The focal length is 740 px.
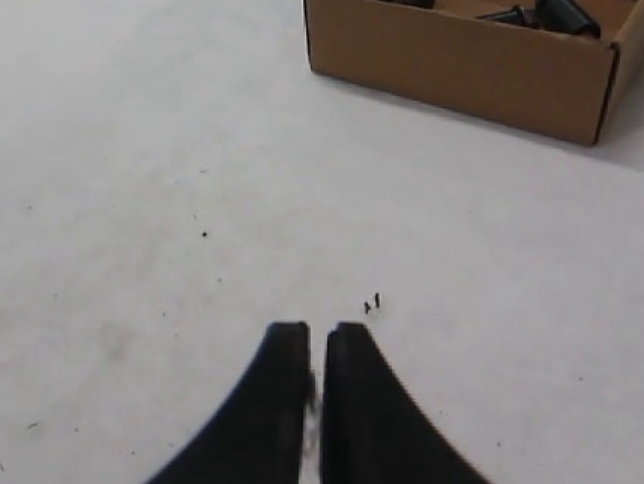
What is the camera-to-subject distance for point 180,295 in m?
0.273

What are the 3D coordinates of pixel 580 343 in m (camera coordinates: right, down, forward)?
(0.086, 0.033, 0.249)

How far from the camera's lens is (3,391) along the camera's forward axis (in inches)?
9.72

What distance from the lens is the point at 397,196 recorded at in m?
0.307

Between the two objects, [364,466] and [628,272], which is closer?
[364,466]

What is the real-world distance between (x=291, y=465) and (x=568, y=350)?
186 mm

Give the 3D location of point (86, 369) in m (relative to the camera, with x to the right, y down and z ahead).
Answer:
(-0.080, 0.043, 0.252)

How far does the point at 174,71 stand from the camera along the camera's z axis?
386 millimetres

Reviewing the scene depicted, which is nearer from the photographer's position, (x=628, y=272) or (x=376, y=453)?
(x=376, y=453)

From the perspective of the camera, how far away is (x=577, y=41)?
294 mm

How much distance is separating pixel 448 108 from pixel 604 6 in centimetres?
13.1

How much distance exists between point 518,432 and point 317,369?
0.065 metres

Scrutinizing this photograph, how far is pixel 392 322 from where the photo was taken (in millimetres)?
259

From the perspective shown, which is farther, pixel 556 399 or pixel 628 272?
pixel 628 272

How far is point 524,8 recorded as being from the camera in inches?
16.18

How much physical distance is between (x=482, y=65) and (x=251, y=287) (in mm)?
145

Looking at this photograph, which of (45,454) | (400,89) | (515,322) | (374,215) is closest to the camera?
(45,454)

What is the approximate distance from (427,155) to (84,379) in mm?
169

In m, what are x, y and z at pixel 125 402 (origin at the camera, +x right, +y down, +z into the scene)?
(-0.064, 0.051, 0.242)

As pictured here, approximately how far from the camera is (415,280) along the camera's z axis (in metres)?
0.272

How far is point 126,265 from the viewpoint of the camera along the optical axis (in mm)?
285

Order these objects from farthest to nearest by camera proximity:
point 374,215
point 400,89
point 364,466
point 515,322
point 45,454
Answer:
1. point 400,89
2. point 374,215
3. point 515,322
4. point 45,454
5. point 364,466

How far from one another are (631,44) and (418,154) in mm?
99
